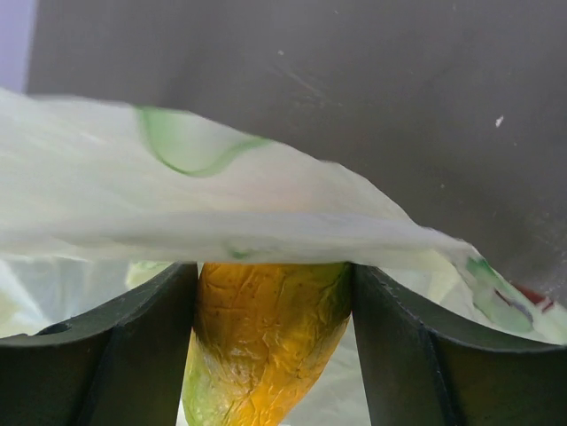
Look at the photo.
[request] How far back from the lens is the orange-yellow mango located at x=266, y=337? Answer in a sentence.
[reply] The camera depth at the orange-yellow mango located at x=266, y=337 is 11.6 centimeters.
[request] How far back from the lens is point x=122, y=400? Answer in a sentence.
[reply] The camera depth at point x=122, y=400 is 7.4 centimeters.
[request] How far back from the lens is point x=369, y=269? Answer in a sentence.
[reply] The camera depth at point x=369, y=269 is 12.4 centimeters.
[request] How far back from the lens is point x=399, y=16? Answer in a sentence.
[reply] The camera depth at point x=399, y=16 is 23.5 centimeters.
[request] How far back from the lens is point x=353, y=151? Answer in a sentence.
[reply] The camera depth at point x=353, y=151 is 26.7 centimeters.
